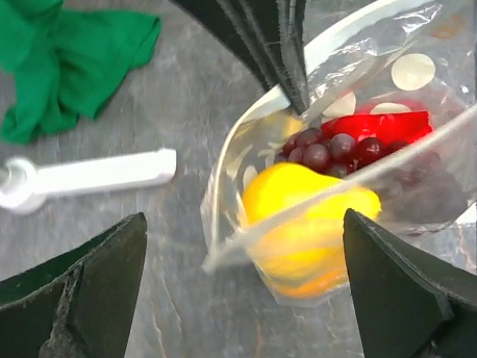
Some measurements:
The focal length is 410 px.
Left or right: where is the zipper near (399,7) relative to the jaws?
right
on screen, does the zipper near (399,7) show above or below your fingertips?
above
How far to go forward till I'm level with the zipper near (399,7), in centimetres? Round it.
11cm
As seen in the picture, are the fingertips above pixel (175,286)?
yes
